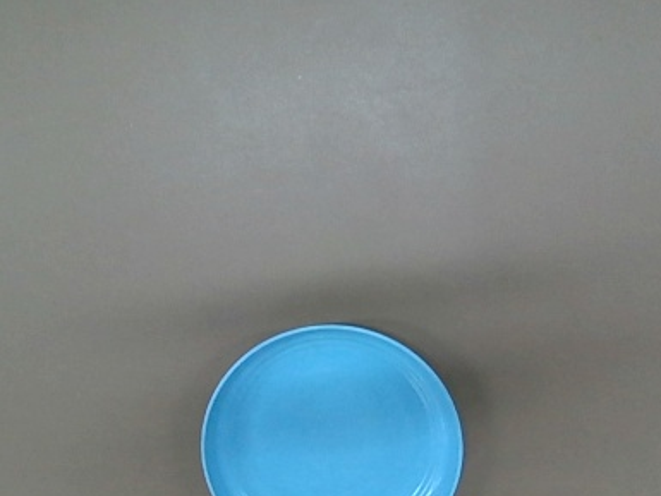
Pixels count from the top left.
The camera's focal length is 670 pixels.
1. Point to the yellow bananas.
I'd need a view that shows the yellow bananas, and this one doesn't.
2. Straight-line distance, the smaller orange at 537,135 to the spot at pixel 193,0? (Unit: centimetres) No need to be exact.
There isn't a smaller orange in this view.
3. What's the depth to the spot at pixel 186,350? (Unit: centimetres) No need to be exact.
51 cm
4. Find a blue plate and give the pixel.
332,445
